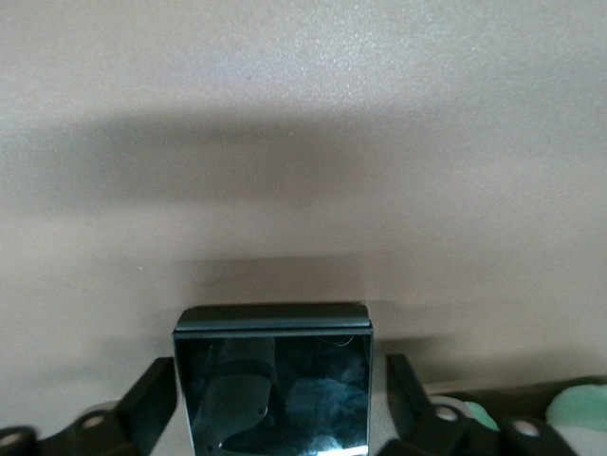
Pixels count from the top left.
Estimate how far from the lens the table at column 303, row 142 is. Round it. Its depth is about 12cm.
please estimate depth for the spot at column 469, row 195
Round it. Maybe 13cm.
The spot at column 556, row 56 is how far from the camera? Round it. The camera is 12cm from the spot at column 556, row 56.
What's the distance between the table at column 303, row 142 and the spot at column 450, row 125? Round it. Estimated: 5cm.
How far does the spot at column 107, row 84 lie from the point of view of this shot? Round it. Looks like 12cm.
